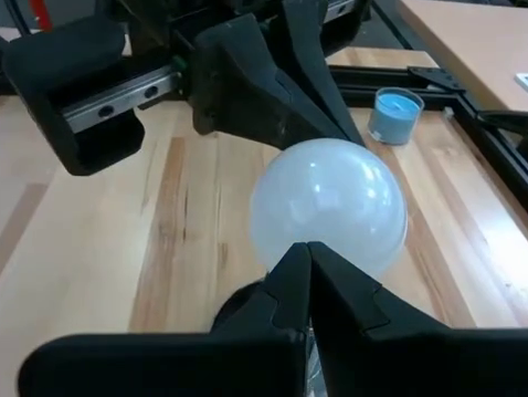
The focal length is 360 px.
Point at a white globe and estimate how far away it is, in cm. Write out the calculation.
Location: (326, 197)
Edge pixels: (251, 201), (405, 211)
Span in the image = sqrt((405 - 251)**2 + (211 - 201)**2) = 154 px
Real span ~ 5.7 cm
Distance = focal length * real span / span in the image = 360 * 5.7 / 154 = 13.3 cm
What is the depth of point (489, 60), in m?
0.56
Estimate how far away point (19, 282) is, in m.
0.24
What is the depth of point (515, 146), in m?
0.39
